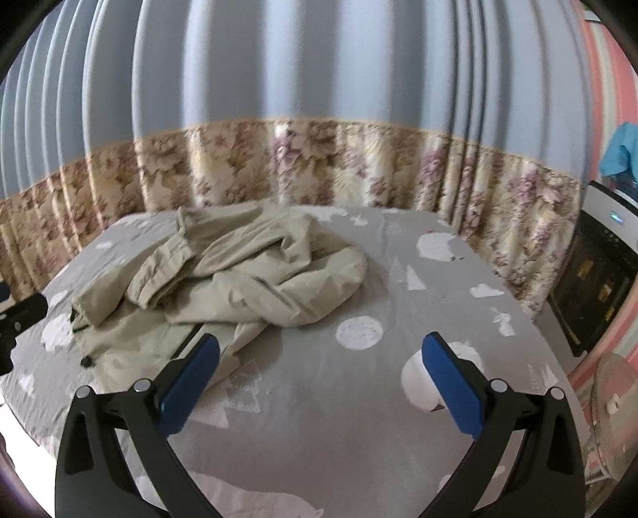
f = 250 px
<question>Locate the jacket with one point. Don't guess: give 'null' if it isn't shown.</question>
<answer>(239, 287)</answer>
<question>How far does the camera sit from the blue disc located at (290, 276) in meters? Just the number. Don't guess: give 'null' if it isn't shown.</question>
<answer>null</answer>
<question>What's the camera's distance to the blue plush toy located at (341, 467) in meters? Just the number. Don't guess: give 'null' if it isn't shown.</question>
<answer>null</answer>
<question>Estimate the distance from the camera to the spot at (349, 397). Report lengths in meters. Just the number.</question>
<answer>0.224</answer>
